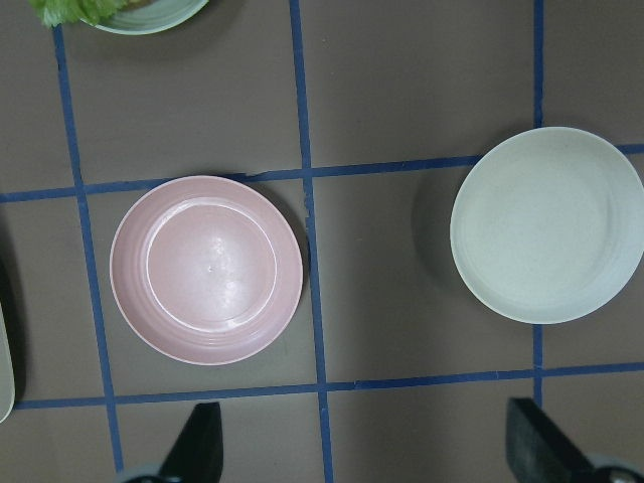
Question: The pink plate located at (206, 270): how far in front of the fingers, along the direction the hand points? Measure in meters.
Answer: It's 0.347 meters.

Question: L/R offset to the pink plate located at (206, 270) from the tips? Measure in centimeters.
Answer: Something like 14.3 centimeters to the left.

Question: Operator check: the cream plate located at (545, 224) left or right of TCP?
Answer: right

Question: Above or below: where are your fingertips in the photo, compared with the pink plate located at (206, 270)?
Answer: The fingertips appear below the pink plate located at (206, 270) in the photo.

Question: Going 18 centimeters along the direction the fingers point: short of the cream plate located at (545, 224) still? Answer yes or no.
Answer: yes

